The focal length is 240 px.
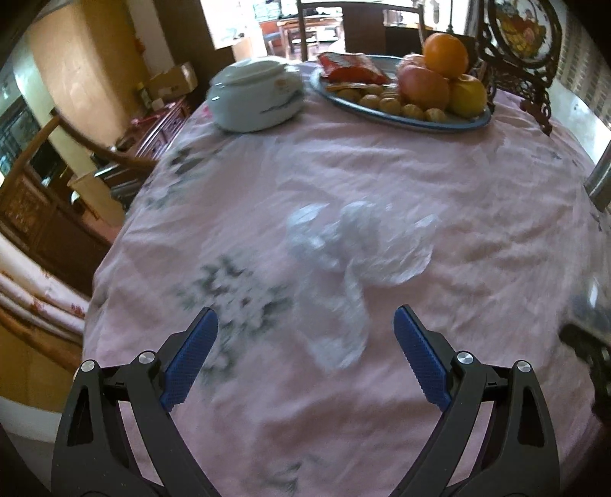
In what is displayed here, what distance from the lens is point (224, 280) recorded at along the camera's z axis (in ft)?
0.56

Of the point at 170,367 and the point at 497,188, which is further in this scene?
the point at 497,188

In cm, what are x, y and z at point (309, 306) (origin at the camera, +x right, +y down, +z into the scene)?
(0.2, 4.0, 14.8)

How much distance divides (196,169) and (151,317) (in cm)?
17.0

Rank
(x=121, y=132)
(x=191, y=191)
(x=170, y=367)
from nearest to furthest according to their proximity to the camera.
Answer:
(x=170, y=367)
(x=191, y=191)
(x=121, y=132)

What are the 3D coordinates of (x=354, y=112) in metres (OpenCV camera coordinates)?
(0.064, -0.173, 0.272)

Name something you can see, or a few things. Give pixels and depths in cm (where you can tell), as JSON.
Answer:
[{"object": "pink tablecloth", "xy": [458, 214], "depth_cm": 17.9}, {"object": "dark carved ornament stand", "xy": [523, 50]}, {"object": "blue-rimmed platter", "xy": [432, 124], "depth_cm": 22.7}, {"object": "crumpled clear plastic bag", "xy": [355, 252]}, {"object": "white lidded pot", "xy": [256, 96], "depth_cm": 23.3}]

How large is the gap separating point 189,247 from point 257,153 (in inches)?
5.19

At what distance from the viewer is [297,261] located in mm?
172

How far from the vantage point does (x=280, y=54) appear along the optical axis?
8.648 ft

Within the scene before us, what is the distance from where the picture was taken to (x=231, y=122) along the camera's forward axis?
0.26 meters

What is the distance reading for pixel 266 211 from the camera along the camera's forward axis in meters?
0.20

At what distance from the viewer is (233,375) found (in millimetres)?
132

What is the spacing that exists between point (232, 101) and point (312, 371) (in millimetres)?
288

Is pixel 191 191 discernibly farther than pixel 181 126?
No

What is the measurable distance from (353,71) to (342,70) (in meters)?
0.02

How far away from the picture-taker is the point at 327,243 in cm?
14.7

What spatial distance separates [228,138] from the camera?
0.27 meters
